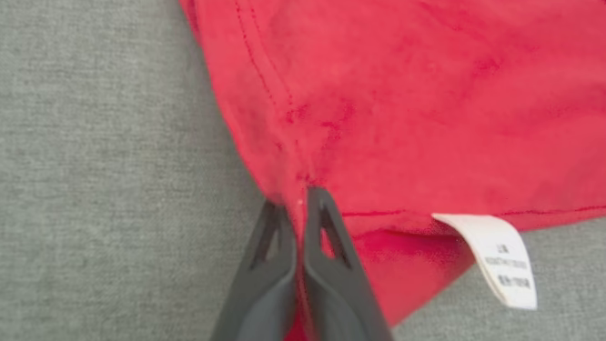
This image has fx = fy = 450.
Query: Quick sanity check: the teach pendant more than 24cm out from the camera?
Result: I can't answer that: there isn't a teach pendant in the photo.
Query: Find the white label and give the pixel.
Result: (499,261)
